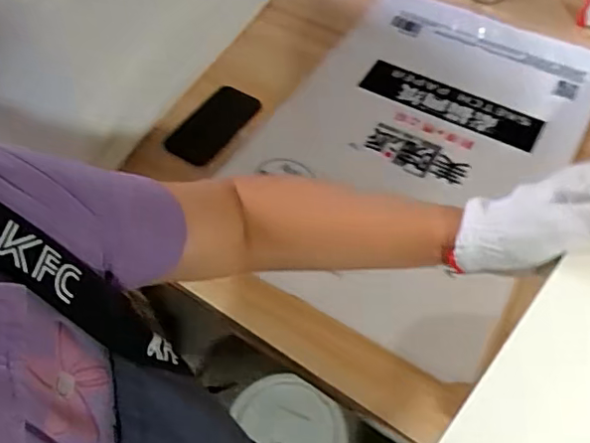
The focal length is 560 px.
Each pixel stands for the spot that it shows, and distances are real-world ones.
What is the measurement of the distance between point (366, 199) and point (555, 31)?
28.25 inches

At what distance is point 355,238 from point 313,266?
5.2 cm

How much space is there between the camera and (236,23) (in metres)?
0.807

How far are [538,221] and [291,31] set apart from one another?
0.709 m

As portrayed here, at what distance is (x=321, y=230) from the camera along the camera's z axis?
430 mm

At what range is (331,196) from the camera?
0.427 metres

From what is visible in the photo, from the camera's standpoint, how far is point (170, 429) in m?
0.325

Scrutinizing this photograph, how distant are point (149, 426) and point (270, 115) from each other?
2.009 feet

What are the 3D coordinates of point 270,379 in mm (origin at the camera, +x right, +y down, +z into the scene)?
(-51, 337, 1196)

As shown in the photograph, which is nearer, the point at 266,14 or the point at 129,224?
the point at 129,224

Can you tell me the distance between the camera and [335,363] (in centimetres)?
64.7

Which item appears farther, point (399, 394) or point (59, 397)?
point (399, 394)

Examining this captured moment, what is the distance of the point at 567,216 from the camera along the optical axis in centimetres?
33.7

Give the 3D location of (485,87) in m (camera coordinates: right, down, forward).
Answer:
(0.293, -0.206, 0.862)

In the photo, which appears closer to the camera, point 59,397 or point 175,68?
point 59,397

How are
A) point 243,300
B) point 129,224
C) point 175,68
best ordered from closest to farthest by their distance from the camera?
point 129,224, point 243,300, point 175,68

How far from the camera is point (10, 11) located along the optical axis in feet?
1.706

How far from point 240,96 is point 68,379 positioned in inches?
25.92

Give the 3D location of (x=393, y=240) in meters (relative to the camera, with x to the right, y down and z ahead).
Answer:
(0.072, 0.014, 0.409)

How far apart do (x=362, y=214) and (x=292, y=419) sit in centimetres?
85.2

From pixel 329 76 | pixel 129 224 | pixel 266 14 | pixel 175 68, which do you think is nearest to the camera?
pixel 129 224

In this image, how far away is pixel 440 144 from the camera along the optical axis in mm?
816

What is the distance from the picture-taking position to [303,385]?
1.195 metres
